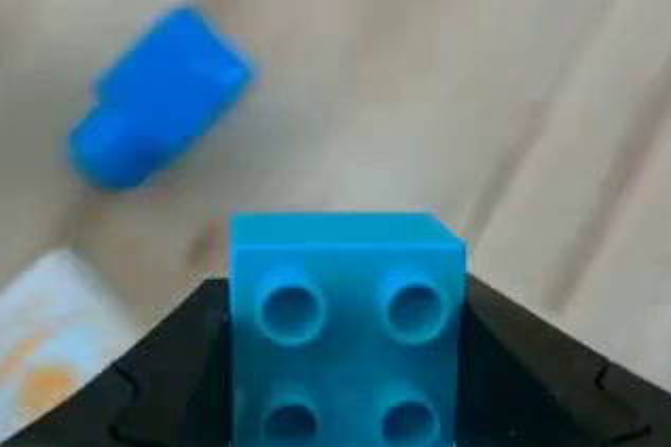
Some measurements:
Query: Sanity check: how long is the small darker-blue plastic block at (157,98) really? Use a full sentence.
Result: The real-world length of the small darker-blue plastic block at (157,98) comes to approximately 62 mm.
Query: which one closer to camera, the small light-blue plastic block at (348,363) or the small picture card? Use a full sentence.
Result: Between the small light-blue plastic block at (348,363) and the small picture card, the one more in the foreground is the small light-blue plastic block.
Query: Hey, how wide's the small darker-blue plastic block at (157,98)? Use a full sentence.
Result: The real-world width of the small darker-blue plastic block at (157,98) is close to 33 mm.
